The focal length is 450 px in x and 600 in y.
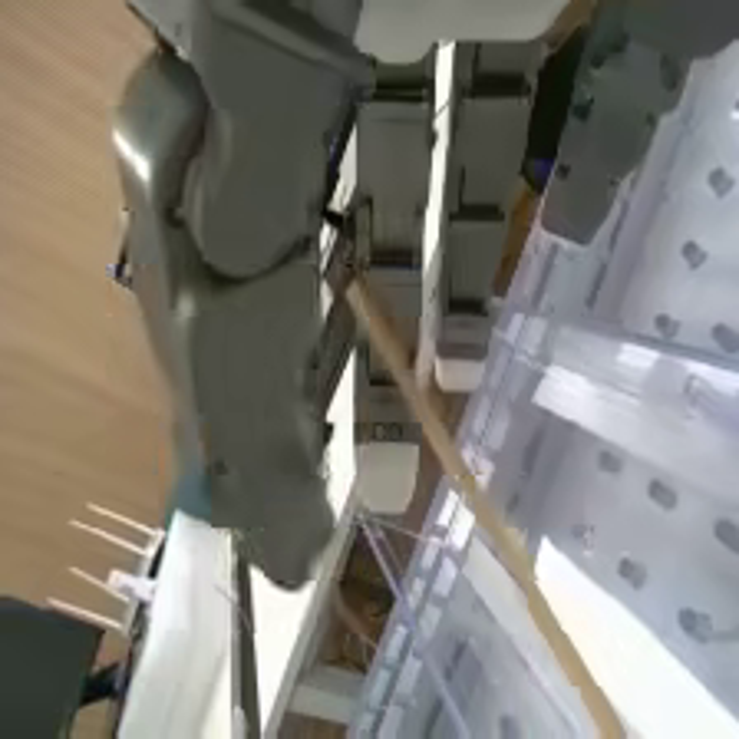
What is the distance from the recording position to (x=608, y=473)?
171mm

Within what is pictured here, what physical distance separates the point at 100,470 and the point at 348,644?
1641mm

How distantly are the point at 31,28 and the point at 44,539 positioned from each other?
1.906m

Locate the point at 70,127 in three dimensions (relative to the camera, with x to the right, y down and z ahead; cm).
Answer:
(-144.9, -86.7, 214.0)

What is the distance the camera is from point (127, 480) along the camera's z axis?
8.079 feet

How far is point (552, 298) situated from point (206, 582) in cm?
94.4

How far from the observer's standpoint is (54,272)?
2215 millimetres

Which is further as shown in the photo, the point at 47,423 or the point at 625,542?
the point at 47,423

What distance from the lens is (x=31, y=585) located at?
2.428 metres

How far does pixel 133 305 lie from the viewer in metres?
2.332

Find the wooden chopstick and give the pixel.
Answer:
(466, 483)

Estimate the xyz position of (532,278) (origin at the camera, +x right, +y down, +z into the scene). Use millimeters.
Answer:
(90, -38, 258)

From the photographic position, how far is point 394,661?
27.3 cm

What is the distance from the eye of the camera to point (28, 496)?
92.65 inches

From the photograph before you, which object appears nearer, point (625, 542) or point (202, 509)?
point (625, 542)

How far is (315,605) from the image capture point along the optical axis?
1.881 ft

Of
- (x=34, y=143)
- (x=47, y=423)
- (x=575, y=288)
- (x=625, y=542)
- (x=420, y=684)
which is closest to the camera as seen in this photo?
(x=625, y=542)

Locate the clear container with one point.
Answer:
(578, 371)

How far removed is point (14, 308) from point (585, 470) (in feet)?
8.993
